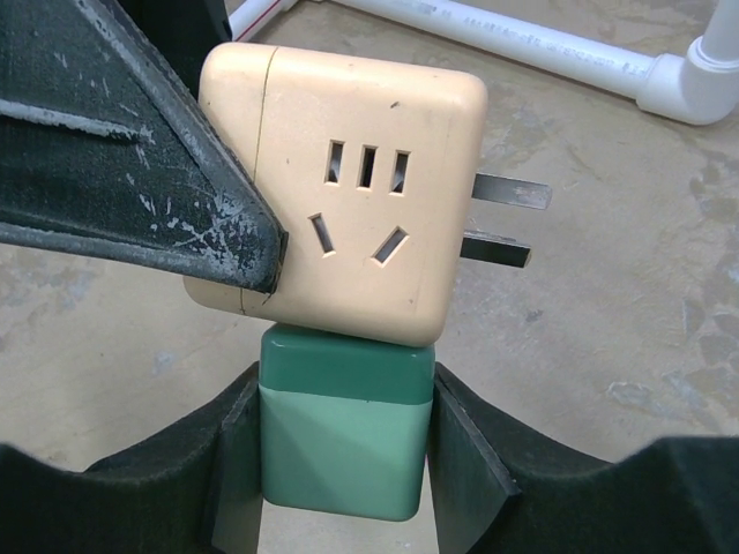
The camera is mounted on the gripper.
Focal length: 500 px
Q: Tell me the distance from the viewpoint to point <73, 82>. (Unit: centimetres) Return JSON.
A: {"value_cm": 8.9}
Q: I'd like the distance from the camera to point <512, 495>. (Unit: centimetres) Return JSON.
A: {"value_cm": 6.3}
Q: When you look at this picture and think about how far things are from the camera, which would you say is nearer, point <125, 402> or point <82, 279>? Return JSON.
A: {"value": "point <125, 402>"}
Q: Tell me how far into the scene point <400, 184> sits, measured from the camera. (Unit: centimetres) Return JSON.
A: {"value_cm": 10.0}
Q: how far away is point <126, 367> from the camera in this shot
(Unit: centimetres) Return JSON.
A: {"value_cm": 32.8}
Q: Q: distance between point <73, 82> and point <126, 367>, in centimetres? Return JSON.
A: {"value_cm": 27.9}
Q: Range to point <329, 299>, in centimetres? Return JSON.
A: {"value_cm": 10.2}
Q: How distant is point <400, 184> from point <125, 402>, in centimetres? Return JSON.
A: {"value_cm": 28.7}
